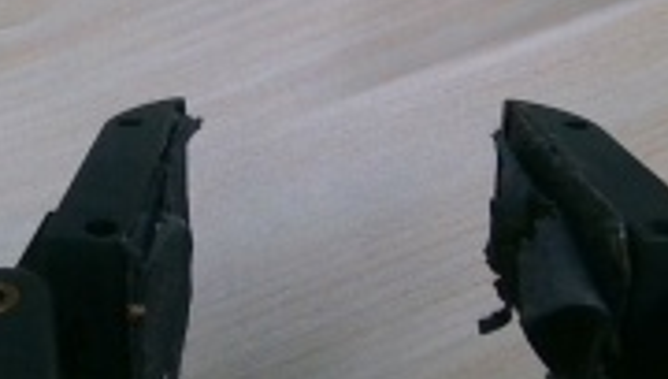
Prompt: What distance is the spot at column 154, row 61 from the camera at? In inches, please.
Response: ~6.7 in

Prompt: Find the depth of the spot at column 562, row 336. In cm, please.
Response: ~8.3 cm

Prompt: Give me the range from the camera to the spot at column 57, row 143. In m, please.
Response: ~0.159 m

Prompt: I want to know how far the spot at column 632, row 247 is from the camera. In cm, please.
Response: ~7.5 cm

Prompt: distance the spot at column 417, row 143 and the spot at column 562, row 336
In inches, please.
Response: ~3.6 in

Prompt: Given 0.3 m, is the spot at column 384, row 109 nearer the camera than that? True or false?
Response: true

